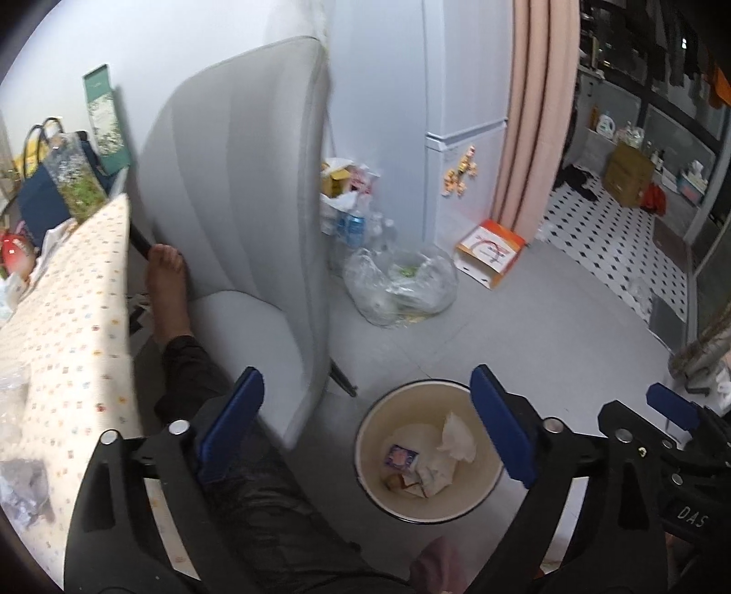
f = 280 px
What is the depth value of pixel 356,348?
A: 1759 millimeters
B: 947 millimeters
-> B: 947 millimeters
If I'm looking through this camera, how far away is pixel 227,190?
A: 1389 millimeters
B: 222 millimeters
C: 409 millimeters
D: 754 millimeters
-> C: 409 millimeters
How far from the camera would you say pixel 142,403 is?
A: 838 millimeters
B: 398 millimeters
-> B: 398 millimeters
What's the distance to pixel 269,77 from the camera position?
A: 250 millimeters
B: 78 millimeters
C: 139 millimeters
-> A: 250 millimeters
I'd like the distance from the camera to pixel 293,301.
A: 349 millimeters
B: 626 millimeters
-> A: 349 millimeters
